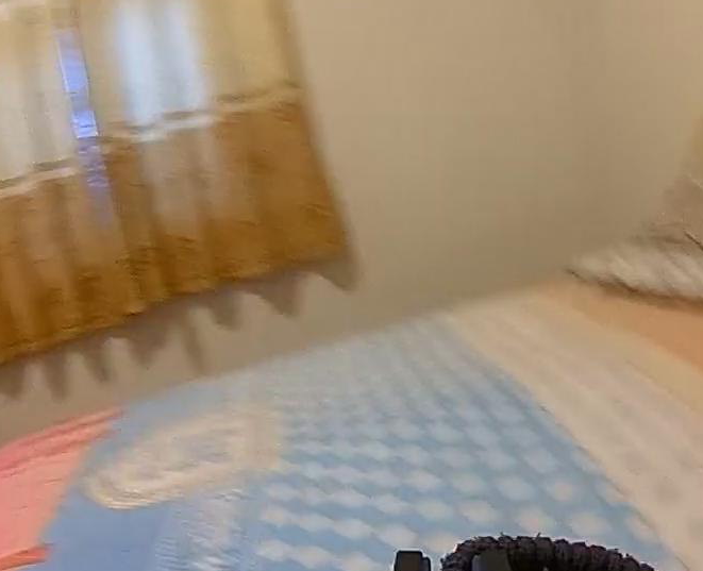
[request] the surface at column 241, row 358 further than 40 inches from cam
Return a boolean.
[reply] True
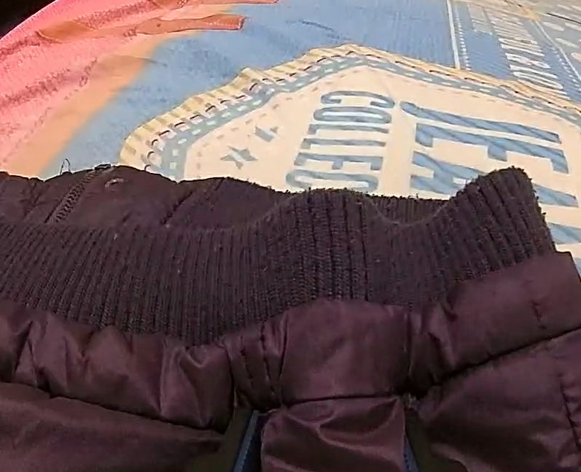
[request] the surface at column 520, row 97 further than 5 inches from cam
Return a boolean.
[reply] True
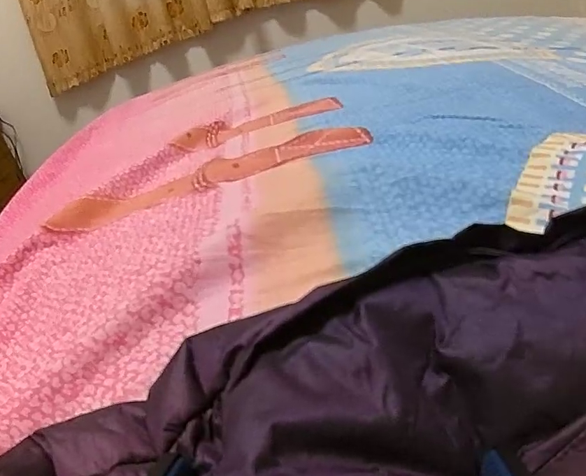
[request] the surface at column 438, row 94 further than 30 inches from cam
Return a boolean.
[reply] False
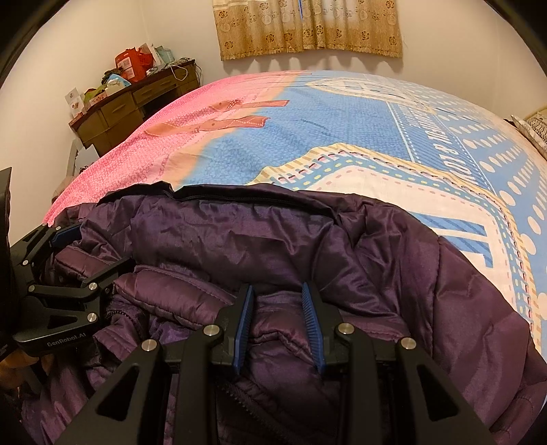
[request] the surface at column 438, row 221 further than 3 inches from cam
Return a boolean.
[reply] True
